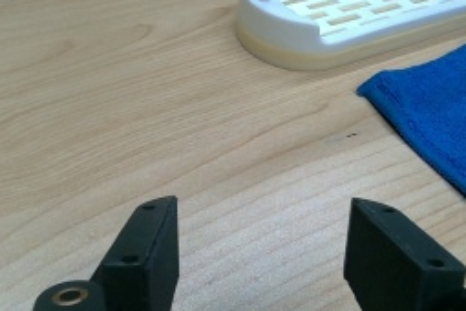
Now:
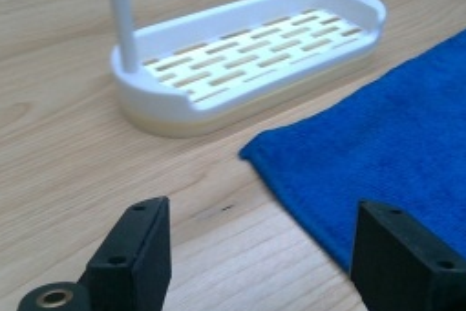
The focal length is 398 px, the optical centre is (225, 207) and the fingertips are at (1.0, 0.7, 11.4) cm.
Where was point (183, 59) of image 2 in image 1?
out of view
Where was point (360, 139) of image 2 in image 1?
out of view
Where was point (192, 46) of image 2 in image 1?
out of view
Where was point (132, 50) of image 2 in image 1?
out of view
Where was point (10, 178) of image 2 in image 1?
[146, 88]
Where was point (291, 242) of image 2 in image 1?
[414, 169]
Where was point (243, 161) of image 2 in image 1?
[361, 98]
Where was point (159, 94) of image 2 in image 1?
[293, 22]
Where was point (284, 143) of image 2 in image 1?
[402, 83]
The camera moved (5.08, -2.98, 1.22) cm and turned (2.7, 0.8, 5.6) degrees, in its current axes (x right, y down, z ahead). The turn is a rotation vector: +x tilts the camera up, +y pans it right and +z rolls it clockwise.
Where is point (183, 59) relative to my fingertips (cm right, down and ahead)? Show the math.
In image 1: out of view, so can't triangulate
Depth ≈ 21.8 cm
Right of the camera = (x − centre x) × depth ÷ focal length = (183 − 225) × 21.8 ÷ 398 = -2.3 cm
Down from the camera = (y − centre y) × depth ÷ focal length = (59 − 207) × 21.8 ÷ 398 = -8.1 cm
Offset = (right, down, depth) − fingertips = (-2.3, -8.1, 21.8) − (1.0, 0.7, 11.4) = (-3.3, -8.8, 10.4) cm
Between the fingers? no
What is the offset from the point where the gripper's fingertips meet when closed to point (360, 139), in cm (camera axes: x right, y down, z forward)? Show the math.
In image 1: out of view, so can't triangulate
Depth ≈ 19.3 cm
Right of the camera = (x − centre x) × depth ÷ focal length = (360 − 225) × 19.3 ÷ 398 = 6.5 cm
Down from the camera = (y − centre y) × depth ÷ focal length = (139 − 207) × 19.3 ÷ 398 = -3.3 cm
Offset = (right, down, depth) − fingertips = (6.5, -3.3, 19.3) − (1.0, 0.7, 11.4) = (5.5, -4.0, 7.9) cm
Between the fingers? no
